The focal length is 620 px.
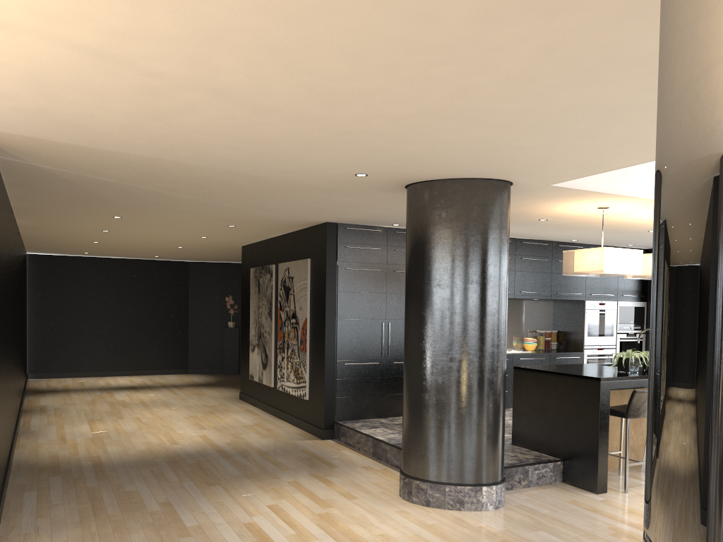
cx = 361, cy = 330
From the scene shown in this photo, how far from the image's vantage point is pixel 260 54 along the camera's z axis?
265 centimetres

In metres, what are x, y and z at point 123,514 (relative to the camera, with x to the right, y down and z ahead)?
(-1.89, 1.46, 4.93)

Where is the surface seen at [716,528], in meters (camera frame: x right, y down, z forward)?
(0.22, 0.12, 0.38)

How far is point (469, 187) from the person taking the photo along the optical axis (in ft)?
16.6

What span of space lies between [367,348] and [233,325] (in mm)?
7717

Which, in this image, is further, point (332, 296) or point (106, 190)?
point (332, 296)

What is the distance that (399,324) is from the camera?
8265 mm

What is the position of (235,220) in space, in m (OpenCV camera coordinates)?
(-1.58, -1.38, 7.79)

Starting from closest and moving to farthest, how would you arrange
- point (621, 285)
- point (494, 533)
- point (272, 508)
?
point (494, 533), point (272, 508), point (621, 285)

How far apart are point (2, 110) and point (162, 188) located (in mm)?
2239

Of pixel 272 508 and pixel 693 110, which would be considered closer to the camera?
pixel 693 110

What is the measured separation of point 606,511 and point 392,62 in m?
4.14

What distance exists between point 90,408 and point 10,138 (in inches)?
264

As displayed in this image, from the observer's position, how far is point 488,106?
3.28 meters

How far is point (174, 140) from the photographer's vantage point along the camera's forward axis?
13.3 ft

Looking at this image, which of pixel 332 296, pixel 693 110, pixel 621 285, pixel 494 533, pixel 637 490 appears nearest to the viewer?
pixel 693 110

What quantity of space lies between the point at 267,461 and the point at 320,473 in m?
0.76

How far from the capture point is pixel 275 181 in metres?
5.30

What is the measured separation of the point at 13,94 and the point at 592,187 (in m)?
4.49

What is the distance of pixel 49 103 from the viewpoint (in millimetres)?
3343

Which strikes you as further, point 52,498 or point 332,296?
point 332,296

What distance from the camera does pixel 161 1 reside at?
2199 mm

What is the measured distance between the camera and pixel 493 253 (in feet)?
16.8
